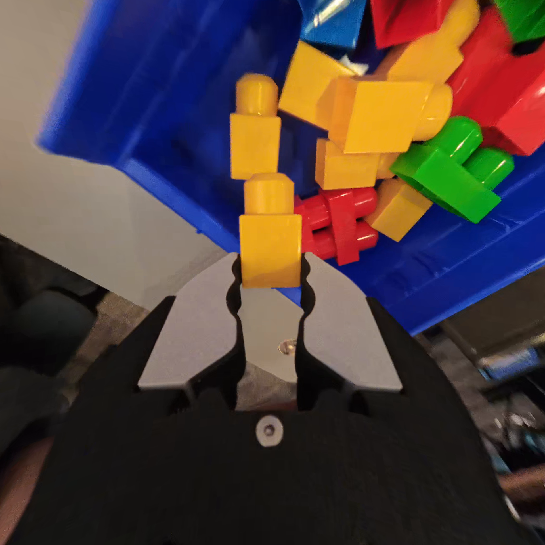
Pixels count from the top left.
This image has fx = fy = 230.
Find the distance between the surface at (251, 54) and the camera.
15.0 centimetres
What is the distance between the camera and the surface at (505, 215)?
14.9 centimetres
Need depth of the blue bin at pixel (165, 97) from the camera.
12.6 centimetres
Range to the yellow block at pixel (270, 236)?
11.5 centimetres
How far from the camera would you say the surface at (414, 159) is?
14.2 centimetres
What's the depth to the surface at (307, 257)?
11.9 centimetres
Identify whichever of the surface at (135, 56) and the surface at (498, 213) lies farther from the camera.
the surface at (498, 213)
